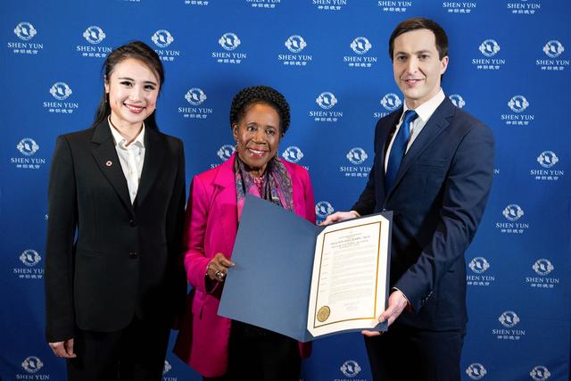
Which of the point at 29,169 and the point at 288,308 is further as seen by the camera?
the point at 29,169

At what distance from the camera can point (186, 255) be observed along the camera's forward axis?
2.09 m

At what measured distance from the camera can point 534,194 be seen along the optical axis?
318cm

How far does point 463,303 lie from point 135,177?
1427 mm

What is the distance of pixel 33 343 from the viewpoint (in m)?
3.22

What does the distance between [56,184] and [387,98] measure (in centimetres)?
206

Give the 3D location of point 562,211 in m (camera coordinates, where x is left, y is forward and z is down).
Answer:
(-1.79, 3.18, 0.14)

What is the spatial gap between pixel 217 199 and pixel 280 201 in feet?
0.90

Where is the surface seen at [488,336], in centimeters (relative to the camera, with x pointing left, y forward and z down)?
(-135, 326, 97)

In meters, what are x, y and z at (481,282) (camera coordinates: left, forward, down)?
(-1.29, 3.24, 0.61)

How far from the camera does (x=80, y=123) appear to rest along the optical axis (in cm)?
312

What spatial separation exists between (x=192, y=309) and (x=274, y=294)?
531mm

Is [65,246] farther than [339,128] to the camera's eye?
No

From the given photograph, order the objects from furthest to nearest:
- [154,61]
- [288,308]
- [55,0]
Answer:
1. [55,0]
2. [154,61]
3. [288,308]

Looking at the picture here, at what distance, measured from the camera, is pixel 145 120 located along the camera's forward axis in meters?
2.26

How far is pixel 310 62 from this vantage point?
3.10m

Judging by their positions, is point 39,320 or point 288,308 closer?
point 288,308

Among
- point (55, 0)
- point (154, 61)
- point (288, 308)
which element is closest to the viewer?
point (288, 308)

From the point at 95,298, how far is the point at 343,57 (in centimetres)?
204

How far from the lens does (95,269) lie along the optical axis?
197 cm

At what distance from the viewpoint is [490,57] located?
3.11 meters

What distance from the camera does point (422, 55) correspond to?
2.01 m

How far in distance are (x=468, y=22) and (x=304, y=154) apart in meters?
1.32
